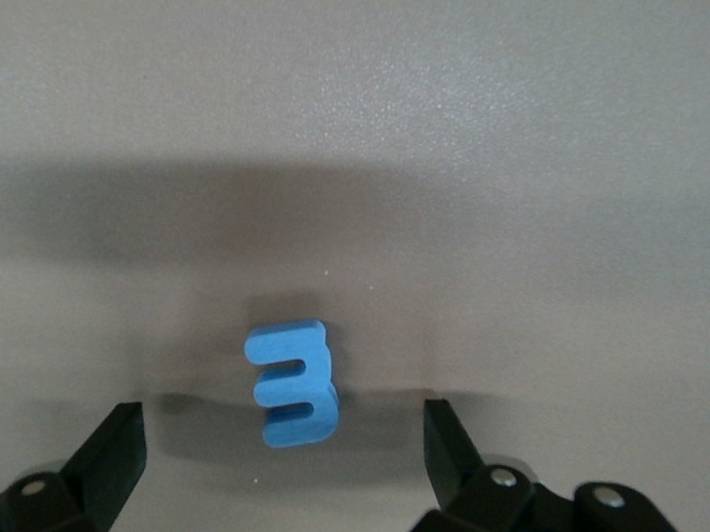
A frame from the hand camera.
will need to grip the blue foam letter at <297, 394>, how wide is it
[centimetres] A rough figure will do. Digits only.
2

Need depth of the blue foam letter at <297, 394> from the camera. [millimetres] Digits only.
141

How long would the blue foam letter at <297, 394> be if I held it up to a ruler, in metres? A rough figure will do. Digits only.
0.04

